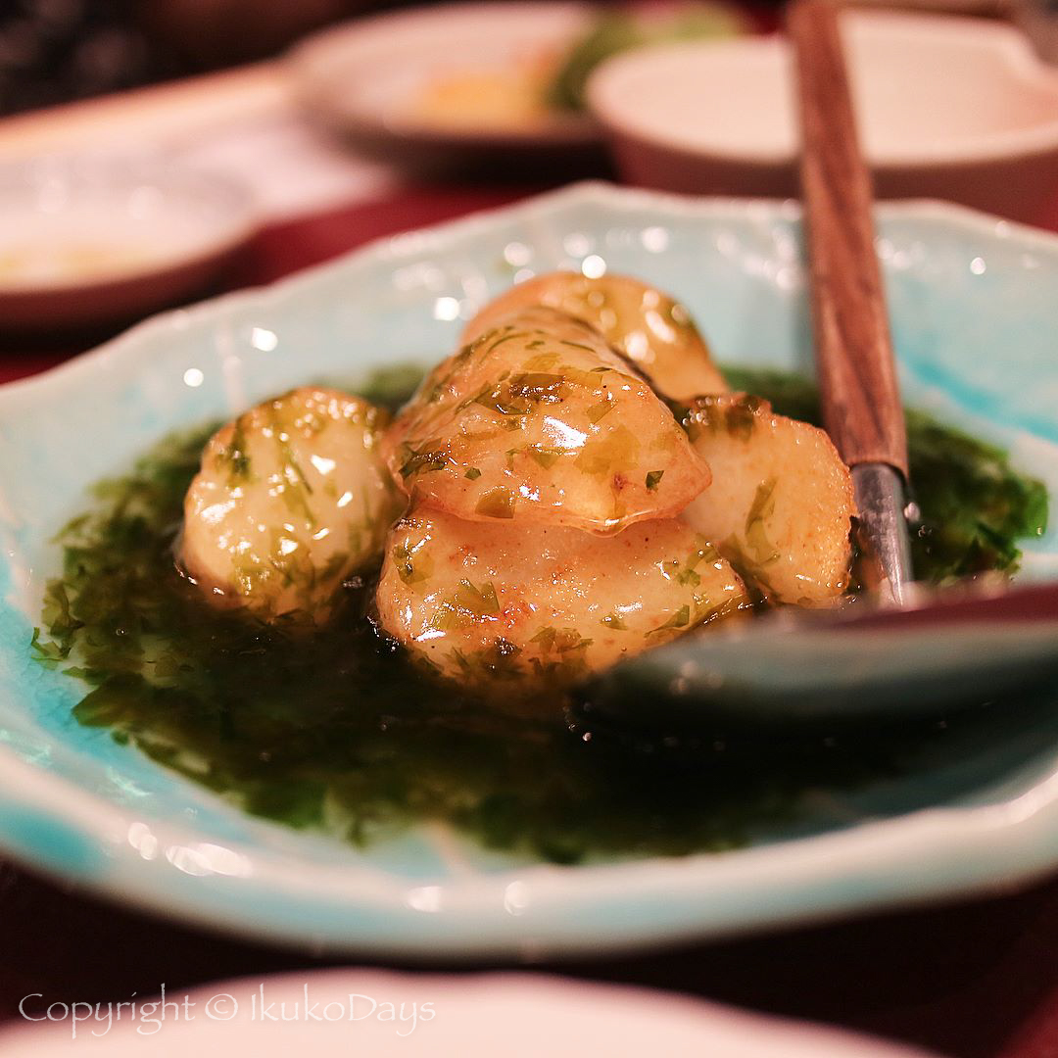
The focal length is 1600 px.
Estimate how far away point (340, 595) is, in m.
0.230
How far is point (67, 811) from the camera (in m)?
0.178
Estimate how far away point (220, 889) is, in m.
0.173
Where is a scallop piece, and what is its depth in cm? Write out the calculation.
Position in the image: (545, 597)
Endpoints: (380, 600), (742, 591)
Apparent size = √((742 − 380)² + (600 − 591)²) = 362 px
True size ≈ 4.8 cm
Distance = focal length × true size / apparent size = 1600 × 4.8 / 362 = 21.2 cm
